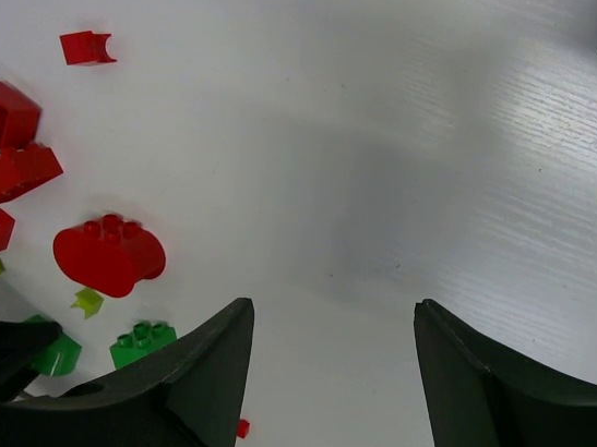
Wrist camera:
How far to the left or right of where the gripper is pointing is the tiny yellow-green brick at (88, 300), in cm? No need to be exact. My estimate is 18cm left.
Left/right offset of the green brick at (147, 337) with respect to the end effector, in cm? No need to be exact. 13cm left.
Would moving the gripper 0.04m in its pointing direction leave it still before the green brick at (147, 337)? yes
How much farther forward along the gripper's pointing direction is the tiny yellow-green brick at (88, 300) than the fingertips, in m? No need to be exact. About 0.10m along the axis.
